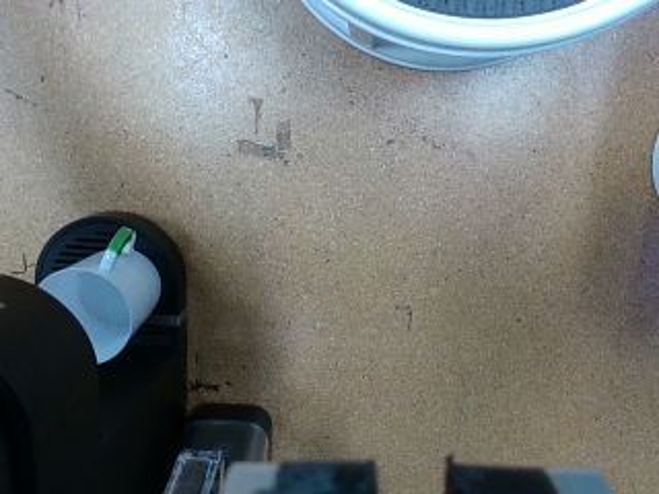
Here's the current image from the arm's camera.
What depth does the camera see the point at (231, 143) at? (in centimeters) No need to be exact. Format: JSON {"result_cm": 53}
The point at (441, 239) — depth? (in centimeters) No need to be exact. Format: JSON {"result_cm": 54}
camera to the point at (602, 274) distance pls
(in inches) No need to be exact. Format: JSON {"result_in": 22}
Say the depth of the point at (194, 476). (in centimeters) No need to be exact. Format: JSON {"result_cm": 41}
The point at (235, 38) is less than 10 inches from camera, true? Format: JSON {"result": false}
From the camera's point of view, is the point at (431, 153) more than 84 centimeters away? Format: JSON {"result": false}
